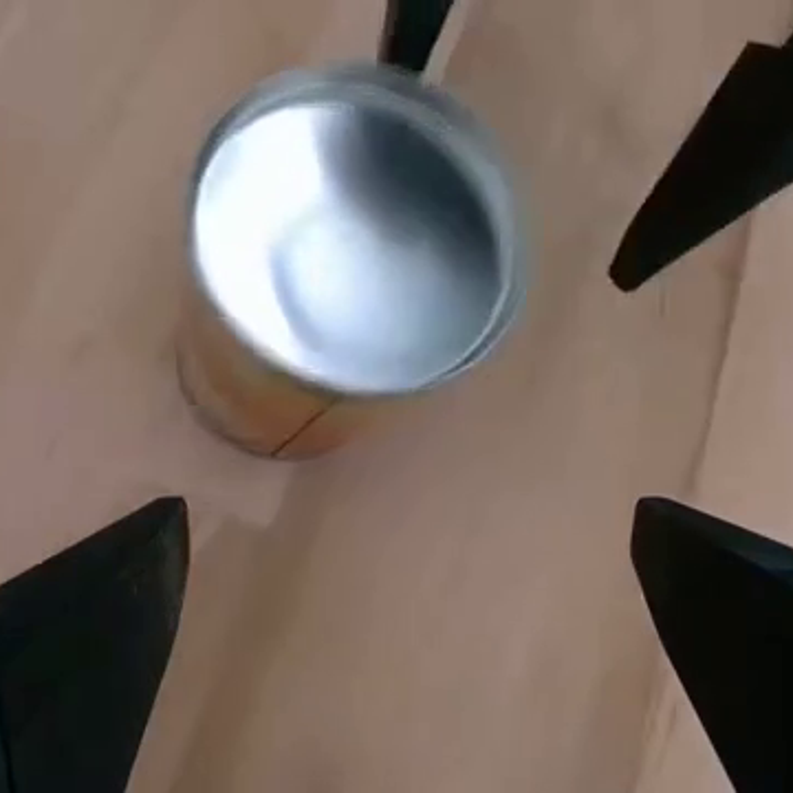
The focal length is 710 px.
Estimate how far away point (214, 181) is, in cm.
13.5
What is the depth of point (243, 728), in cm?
20.7
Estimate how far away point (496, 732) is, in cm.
22.5
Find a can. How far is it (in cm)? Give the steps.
Pixel: (355, 241)
Opposite edges: (192, 261), (523, 261)
Size in pixels = 523 − 192 = 331 px
Real size ≈ 6.6 cm
Distance from the camera = focal length × real size / size in pixels = 710 × 6.6 / 331 = 14.2 cm
